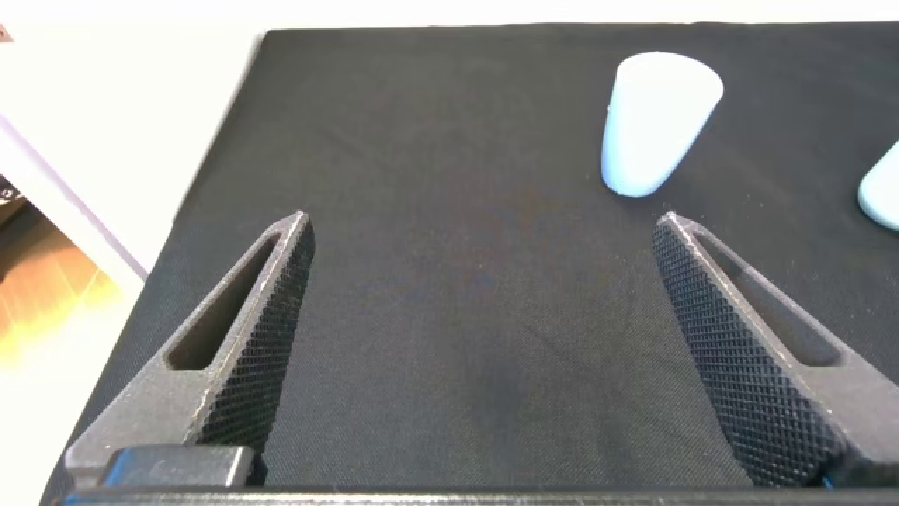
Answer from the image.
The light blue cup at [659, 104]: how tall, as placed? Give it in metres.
0.104 metres
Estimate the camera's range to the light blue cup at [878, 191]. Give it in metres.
0.376 metres
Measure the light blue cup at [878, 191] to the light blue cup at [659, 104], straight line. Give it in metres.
0.221 metres
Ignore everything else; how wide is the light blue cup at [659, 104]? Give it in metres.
0.070 metres
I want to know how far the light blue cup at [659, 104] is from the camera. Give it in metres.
0.328 metres
